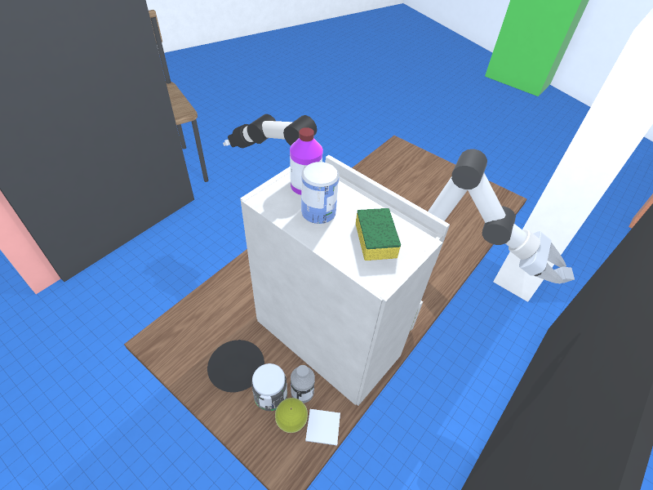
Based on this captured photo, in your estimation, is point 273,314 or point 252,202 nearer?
point 252,202

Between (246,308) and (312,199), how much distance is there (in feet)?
1.981

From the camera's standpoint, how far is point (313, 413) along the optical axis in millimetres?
1131

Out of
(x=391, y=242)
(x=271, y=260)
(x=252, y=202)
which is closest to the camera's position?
(x=391, y=242)

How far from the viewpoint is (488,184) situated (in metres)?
1.113

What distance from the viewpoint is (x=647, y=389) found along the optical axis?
595 millimetres

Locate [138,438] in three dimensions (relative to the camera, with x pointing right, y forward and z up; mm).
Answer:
(-721, 1663, -743)

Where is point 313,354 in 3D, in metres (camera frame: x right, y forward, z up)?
(-0.036, 1.158, -0.291)

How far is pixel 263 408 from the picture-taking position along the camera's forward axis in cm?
112.5

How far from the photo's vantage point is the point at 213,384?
1.162 m

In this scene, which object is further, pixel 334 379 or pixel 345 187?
pixel 334 379

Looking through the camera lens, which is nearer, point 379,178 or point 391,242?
point 391,242

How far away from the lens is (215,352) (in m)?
1.223

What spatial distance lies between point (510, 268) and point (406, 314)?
4.390 feet

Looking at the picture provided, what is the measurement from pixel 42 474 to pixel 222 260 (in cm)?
112.7

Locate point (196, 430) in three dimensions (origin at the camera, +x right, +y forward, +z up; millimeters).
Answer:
(-508, 1693, -724)

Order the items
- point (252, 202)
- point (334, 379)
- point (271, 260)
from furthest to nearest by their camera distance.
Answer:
point (334, 379) → point (271, 260) → point (252, 202)

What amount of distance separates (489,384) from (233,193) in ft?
5.629

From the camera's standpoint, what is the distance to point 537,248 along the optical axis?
115.2cm

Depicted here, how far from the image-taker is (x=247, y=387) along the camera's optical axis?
1.160m

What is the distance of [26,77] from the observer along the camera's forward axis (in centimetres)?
154.6

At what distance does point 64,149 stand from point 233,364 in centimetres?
123.4

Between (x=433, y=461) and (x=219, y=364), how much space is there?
3.194ft
